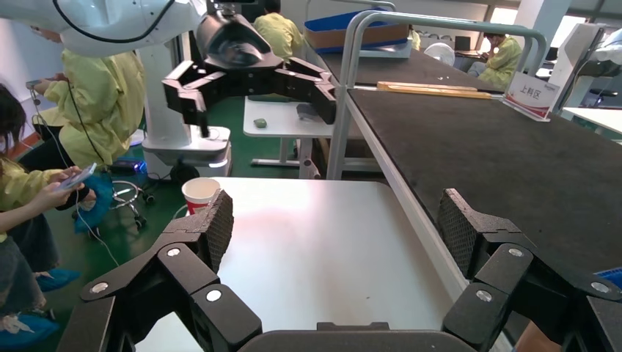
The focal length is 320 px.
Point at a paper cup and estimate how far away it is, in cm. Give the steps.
Location: (199, 188)
Endpoints: (185, 199), (219, 185)
Size in pixels = √((219 − 185)² + (199 − 185)²) = 37 px
Real size ≈ 7.9 cm
Distance from the camera = focal length × real size ÷ size in pixels = 320 × 7.9 ÷ 37 = 68.3 cm
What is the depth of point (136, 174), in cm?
224.0
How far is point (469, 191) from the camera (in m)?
0.56
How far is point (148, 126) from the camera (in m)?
2.05
